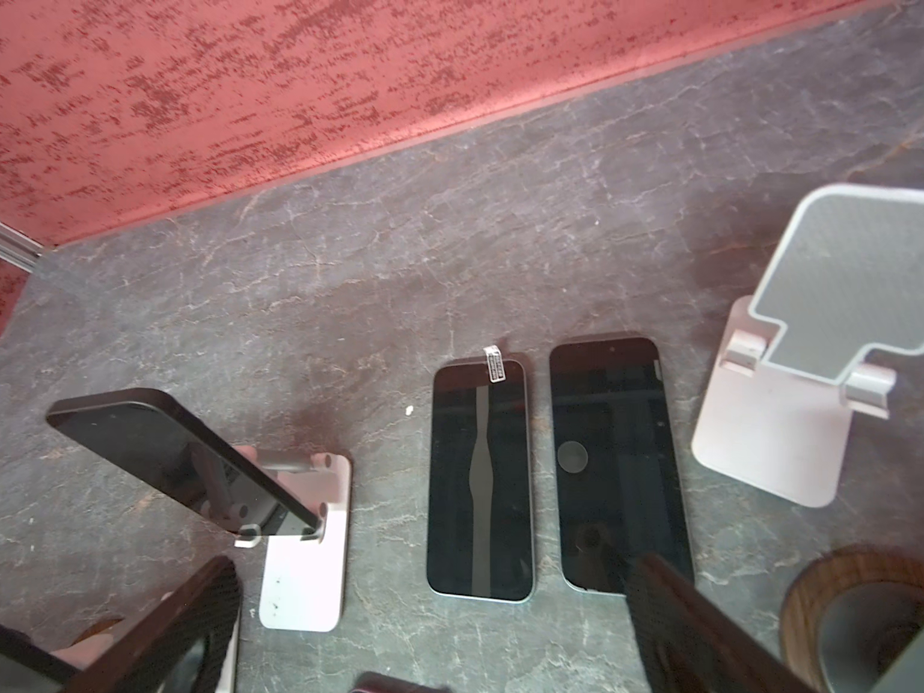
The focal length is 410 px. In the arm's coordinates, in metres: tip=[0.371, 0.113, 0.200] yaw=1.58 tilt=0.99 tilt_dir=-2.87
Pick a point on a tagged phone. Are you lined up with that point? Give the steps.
Tagged phone: pixel (480, 534)
Spot straight below the gripper: (533, 575)
Offset right in the image ≈ -0.032 m
Offset up in the image ≈ 0.022 m
Image right, in the arm's axes = (cos(yaw), sin(yaw)) = (cos(1.58), sin(1.58)) = (-0.009, 1.000)
Image up, in the arm's axes = (-sin(yaw), cos(yaw)) = (-1.000, -0.009)
Move = offset right * image right + offset up * image up = -0.032 * (-0.009, 1.000) + 0.022 * (-1.000, -0.009) = (-0.022, -0.032) m
Target = tip + move = (0.371, 0.113) + (-0.022, -0.032) = (0.349, 0.081) m
Length of the move = sqrt((-0.022)^2 + (-0.032)^2) = 0.039 m
Lined up (within 0.02 m)? 0.039 >= 0.02, so no
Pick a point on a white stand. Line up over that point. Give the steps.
White stand: pixel (303, 579)
Spot straight below the gripper: (533, 575)
Offset right in the image ≈ -0.162 m
Offset up in the image ≈ -0.003 m
Image right, in the arm's axes = (cos(yaw), sin(yaw)) = (cos(1.58), sin(1.58)) = (-0.009, 1.000)
Image up, in the arm's axes = (-sin(yaw), cos(yaw)) = (-1.000, -0.009)
Move = offset right * image right + offset up * image up = -0.162 * (-0.009, 1.000) + (-0.003) * (-1.000, -0.009) = (0.004, -0.162) m
Target = tip + move = (0.371, 0.113) + (0.004, -0.162) = (0.375, -0.049) m
Length of the move = sqrt(0.004^2 + (-0.162)^2) = 0.162 m
Lined up already (within 0.02 m)? 0.162 >= 0.02, so no
